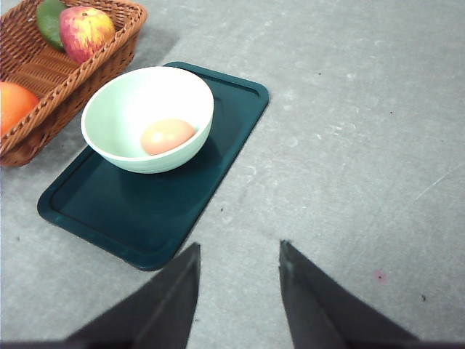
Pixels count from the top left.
Laying a cloth over one half of the frame, left or right, which half leaves the part of the tray at x=138, y=216 covered?

left

On a slide of this picture viewed from its reverse side, which way from the egg at x=165, y=134 is the apple, right or left?

right

If the photo were read like a map with north at the top, which of the green avocado or the egg at x=165, y=134 would be further north?

the green avocado

Would a gripper moving from the egg at x=165, y=134 to the green avocado need to go leftward in the frame?

yes

